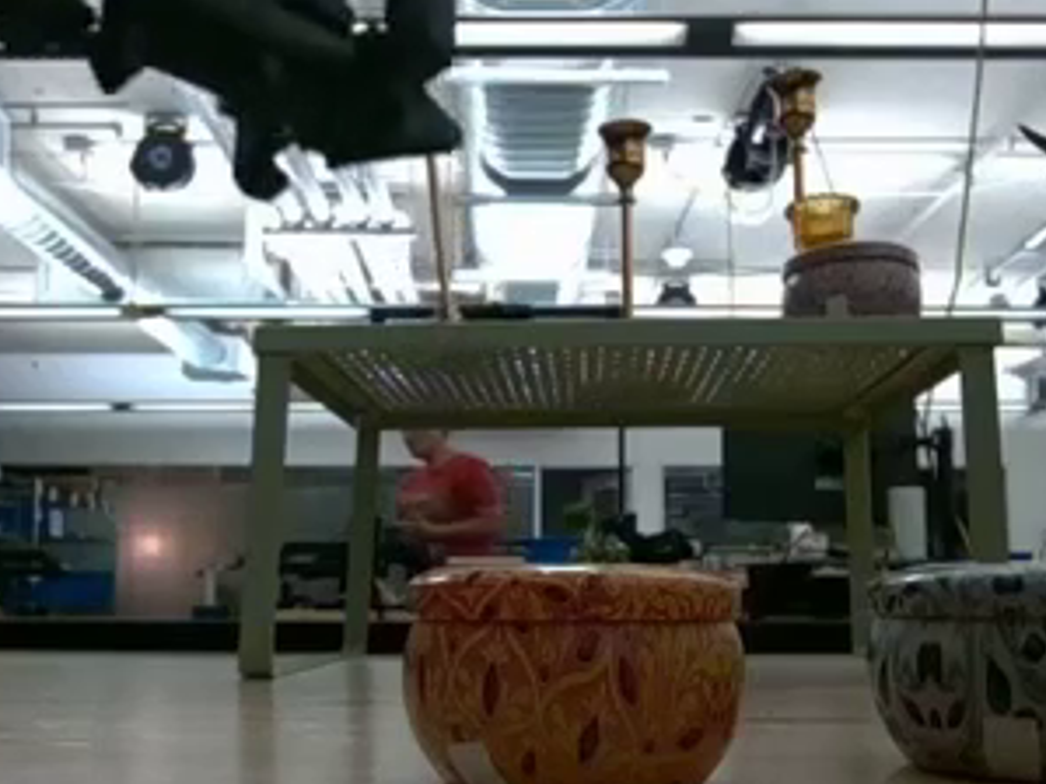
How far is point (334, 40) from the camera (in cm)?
60.2
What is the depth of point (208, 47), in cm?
56.0
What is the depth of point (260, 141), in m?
0.661
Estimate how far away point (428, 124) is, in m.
0.656
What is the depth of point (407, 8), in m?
0.564
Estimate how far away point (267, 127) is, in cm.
66.5
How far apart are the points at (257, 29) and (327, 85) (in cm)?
4.7
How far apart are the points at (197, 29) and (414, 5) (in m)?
0.106
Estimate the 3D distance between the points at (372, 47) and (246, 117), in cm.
11.9
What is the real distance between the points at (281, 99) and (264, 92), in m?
0.011
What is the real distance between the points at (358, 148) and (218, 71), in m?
0.099
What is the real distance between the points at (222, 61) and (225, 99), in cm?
3.3
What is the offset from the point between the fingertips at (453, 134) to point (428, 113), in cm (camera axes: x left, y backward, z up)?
1.3, 3.4, 0.2
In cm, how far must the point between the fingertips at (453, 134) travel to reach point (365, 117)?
5.9
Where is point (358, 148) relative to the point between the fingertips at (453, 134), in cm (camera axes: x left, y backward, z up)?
5.2, 4.2, -2.0
